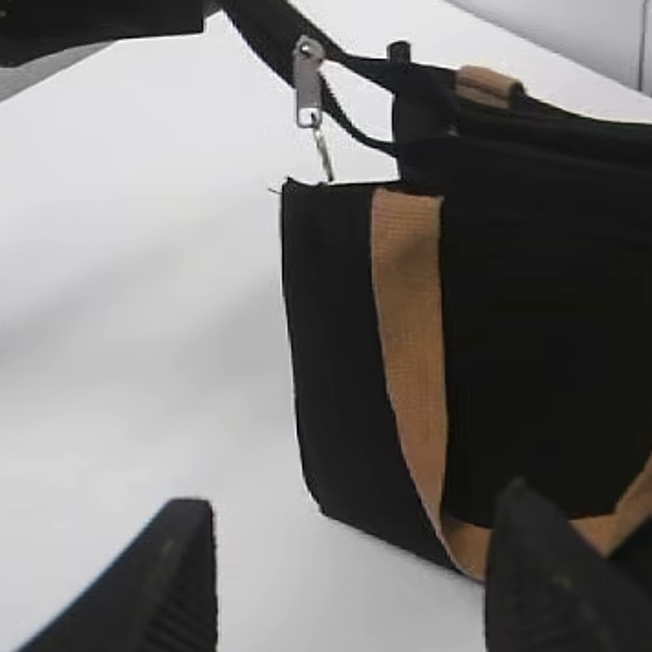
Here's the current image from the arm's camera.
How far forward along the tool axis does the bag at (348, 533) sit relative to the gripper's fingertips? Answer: 252 millimeters
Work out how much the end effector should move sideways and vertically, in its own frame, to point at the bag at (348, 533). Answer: right by 2 millimeters and down by 165 millimeters
